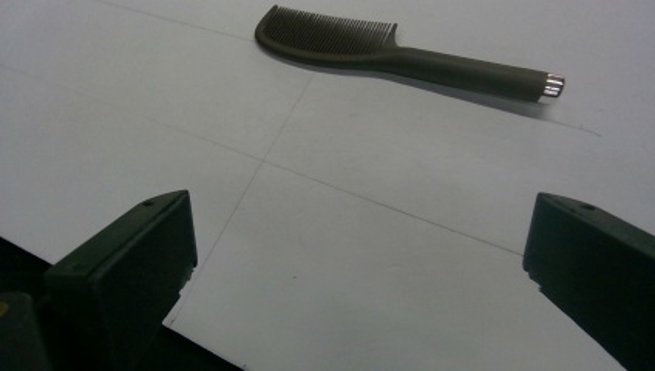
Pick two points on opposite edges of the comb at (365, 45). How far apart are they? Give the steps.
True size ≈ 21.8 cm
Edge pixels: (255, 27), (564, 80)
Size in the image = √((564 - 255)² + (80 - 27)²) = 314 px
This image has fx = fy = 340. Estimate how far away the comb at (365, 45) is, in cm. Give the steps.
Depth = focal length · true size / size in the image = 340 · 21.8 / 314 = 23.6 cm
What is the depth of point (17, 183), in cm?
22.6
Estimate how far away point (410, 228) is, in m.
0.19
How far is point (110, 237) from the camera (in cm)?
6.8
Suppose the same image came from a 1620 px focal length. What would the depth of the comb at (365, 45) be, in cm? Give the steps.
Depth = focal length · true size / size in the image = 1620 · 21.8 / 314 = 112.5 cm
